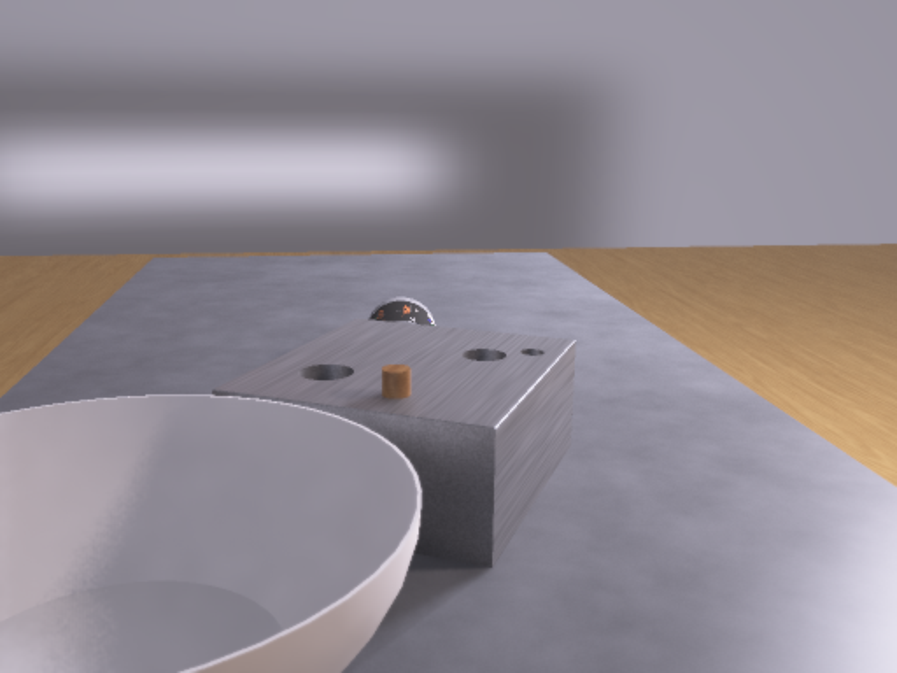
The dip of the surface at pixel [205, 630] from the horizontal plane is 0 degrees.
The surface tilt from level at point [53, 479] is 57 degrees.
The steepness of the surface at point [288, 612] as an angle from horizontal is 37 degrees.
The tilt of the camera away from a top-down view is 75 degrees.
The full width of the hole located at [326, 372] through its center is 2.7 centimetres.
